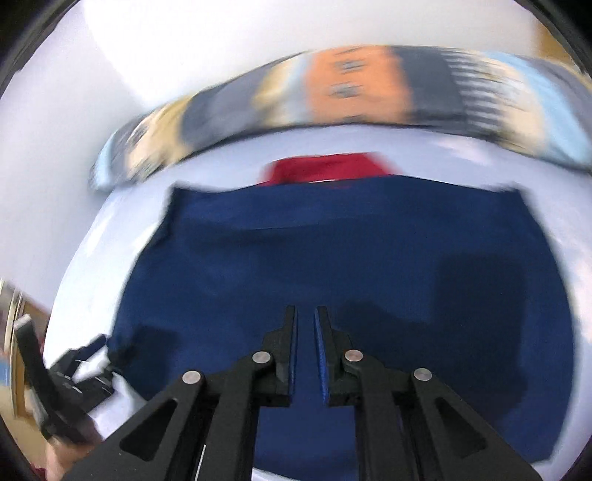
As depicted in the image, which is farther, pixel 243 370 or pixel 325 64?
pixel 325 64

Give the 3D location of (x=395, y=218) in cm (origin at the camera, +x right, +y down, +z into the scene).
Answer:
(9.5, -3.4, 21.0)

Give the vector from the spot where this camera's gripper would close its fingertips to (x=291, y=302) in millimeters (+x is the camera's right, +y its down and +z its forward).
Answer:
(-8, 8, 70)

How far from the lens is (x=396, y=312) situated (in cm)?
16.7

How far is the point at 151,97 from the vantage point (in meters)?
0.759

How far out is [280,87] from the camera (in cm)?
33.2

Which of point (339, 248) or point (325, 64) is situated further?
point (325, 64)

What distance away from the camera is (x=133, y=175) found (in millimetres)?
542

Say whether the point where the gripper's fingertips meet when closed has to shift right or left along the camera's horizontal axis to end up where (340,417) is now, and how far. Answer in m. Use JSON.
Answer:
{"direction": "right", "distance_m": 0.030}

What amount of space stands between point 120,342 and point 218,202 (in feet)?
0.843

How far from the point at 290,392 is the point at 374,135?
39.0cm

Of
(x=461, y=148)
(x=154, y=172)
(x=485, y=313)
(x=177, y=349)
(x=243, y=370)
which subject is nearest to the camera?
(x=243, y=370)

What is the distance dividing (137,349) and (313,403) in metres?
0.222

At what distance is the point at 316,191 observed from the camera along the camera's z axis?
10.33 inches

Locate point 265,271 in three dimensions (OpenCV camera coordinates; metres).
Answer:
(-0.035, 0.019, 0.227)

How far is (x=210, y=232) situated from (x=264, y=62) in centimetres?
79.4

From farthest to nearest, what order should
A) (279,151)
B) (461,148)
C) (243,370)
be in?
1. (279,151)
2. (461,148)
3. (243,370)

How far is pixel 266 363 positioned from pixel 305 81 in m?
0.417

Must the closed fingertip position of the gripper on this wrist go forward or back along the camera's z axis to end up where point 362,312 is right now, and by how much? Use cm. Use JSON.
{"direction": "forward", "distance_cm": 4.6}

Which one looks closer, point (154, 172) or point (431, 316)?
point (431, 316)

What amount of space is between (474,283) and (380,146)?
261mm

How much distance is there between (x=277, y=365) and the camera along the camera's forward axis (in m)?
0.077

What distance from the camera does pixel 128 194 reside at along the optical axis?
22.17 inches

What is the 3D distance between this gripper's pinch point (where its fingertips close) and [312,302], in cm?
6.5

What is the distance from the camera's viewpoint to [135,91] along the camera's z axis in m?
0.712

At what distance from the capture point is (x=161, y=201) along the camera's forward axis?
1.439 feet

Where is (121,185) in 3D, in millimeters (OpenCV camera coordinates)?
(-633, -238, 598)
